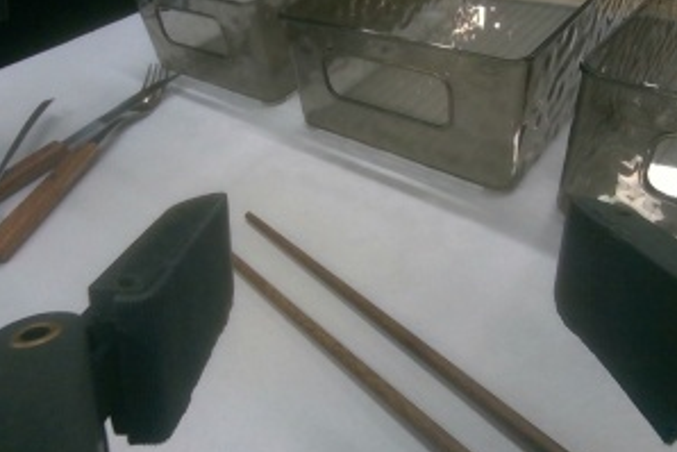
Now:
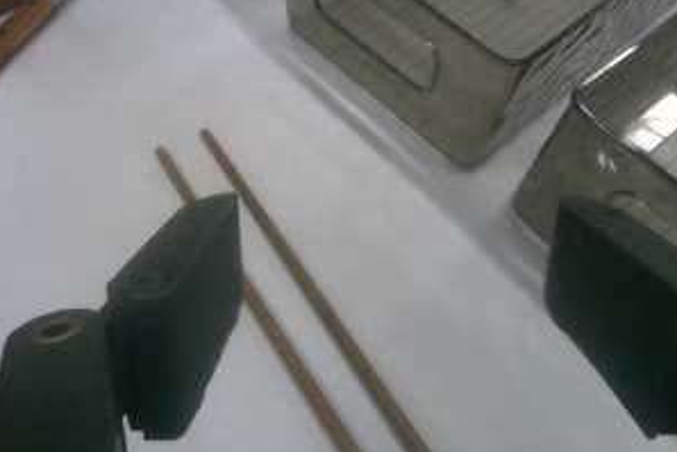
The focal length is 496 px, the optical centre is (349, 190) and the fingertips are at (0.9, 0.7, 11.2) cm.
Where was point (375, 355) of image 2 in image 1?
[472, 367]
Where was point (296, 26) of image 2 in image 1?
[313, 119]
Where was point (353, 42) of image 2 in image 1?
[369, 109]
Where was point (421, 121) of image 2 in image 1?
[449, 161]
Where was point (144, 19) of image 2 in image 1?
[176, 146]
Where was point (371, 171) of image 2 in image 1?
[414, 213]
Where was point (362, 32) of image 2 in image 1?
[375, 97]
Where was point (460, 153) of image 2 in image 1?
[493, 177]
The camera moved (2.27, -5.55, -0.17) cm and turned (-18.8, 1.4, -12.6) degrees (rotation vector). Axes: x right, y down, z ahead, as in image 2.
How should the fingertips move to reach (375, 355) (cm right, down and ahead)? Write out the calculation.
Same point in image 1: (472, 367)
Lens distortion: small
With the camera's turn undone = (472, 367) rotated by (18.8, -1.4, 12.6) degrees = (430, 217)
Shift in y = 217 - 355 = -138 px
Pixels from centre = 217 - 190 = 27 px
Depth = (focal length * move down - pixels from centre * move ahead) / shift = (496 * (-5.55) - 27 * (-0.17)) / (-138) = (-2752.8 - (-4.59)) / (-138) = -2748.21 / (-138) = 19.9 cm
Right of the camera = (x - centre x) * depth / focal length = (375 - 349) * 19.9 / 496 = 1.0 cm
Down from the camera = (y - centre y) * depth / focal length = (355 - 190) * 19.9 / 496 = 6.6 cm
Offset = (right, down, depth) - fingertips = (1.0, 6.6, 19.9) - (0.9, 0.7, 11.2) = (0.1, 5.9, 8.7) cm
Is that point where the fingertips would close? no
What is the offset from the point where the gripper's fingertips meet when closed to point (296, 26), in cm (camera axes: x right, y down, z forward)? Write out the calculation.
Same point in image 1: (313, 119)
Lens distortion: small
With the camera's turn undone = (313, 119) rotated by (18.8, -1.4, 12.6) degrees = (334, -70)
Shift in y = -70 - 26 = -96 px
Pixels from centre = -70 - 190 = -260 px
Depth = (focal length * move down - pixels from centre * move ahead) / shift = (496 * (-5.55) - (-260) * (-0.17)) / (-96) = (-2752.8 - 44.2) / (-96) = -2797 / (-96) = 29.1 cm
Right of the camera = (x - centre x) * depth / focal length = (296 - 349) * 29.1 / 496 = -3.1 cm
Down from the camera = (y - centre y) * depth / focal length = (26 - 190) * 29.1 / 496 = -9.6 cm
Offset = (right, down, depth) - fingertips = (-3.1, -9.6, 29.1) - (0.9, 0.7, 11.2) = (-4.0, -10.3, 17.9) cm
Is that point where the fingertips would close? no
